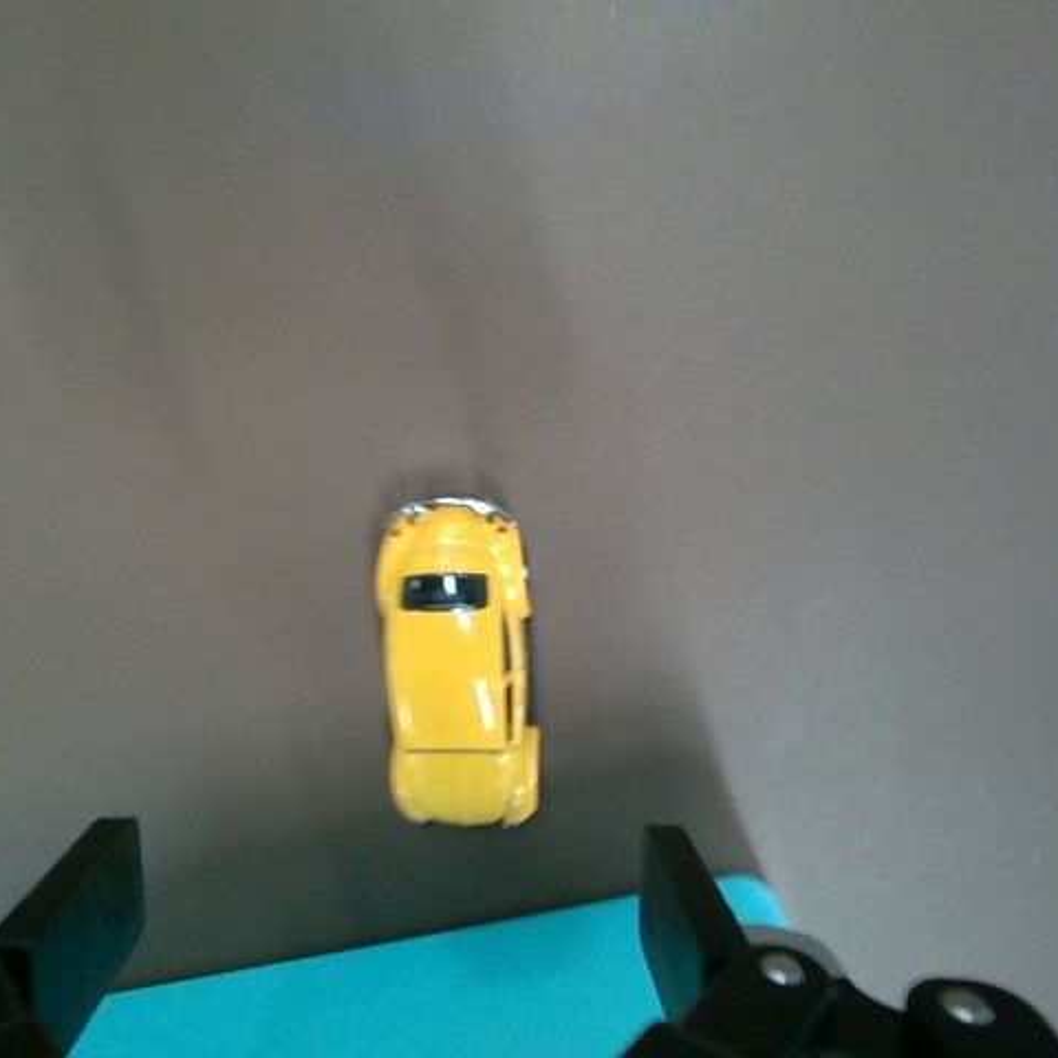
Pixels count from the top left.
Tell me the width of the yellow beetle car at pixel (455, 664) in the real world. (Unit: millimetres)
44 mm
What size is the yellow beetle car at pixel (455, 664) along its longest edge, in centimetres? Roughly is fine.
10 cm
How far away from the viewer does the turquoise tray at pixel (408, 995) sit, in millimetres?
272 mm
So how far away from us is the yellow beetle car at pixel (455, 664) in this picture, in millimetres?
249 mm
